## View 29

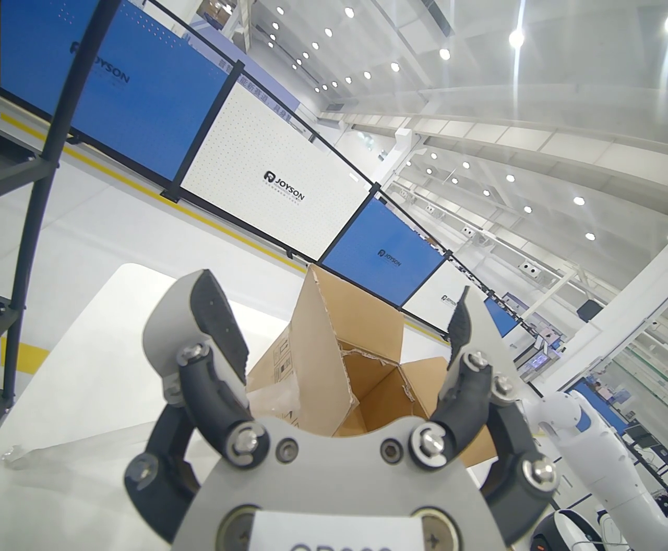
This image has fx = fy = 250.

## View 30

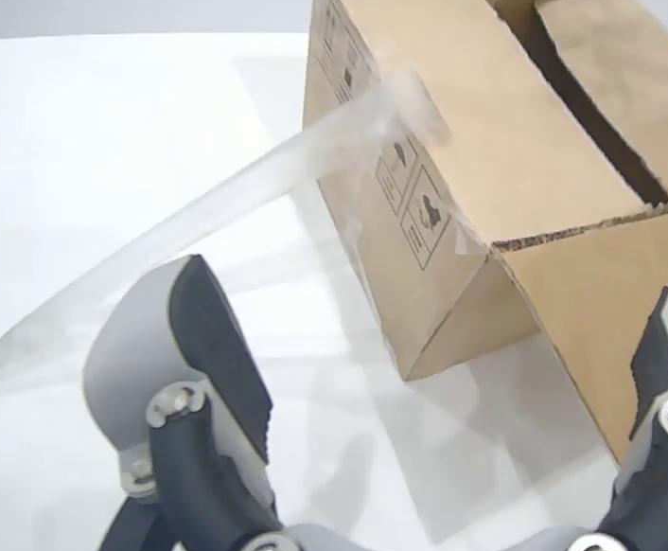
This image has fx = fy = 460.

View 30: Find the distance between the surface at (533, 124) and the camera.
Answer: approximately 0.23 meters
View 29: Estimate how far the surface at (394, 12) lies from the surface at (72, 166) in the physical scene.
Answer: approximately 6.49 meters
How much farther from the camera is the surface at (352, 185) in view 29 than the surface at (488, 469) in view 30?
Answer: 2.10 meters
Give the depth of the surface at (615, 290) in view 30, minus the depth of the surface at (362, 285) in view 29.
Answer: -2.89 meters
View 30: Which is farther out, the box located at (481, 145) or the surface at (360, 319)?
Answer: the surface at (360, 319)
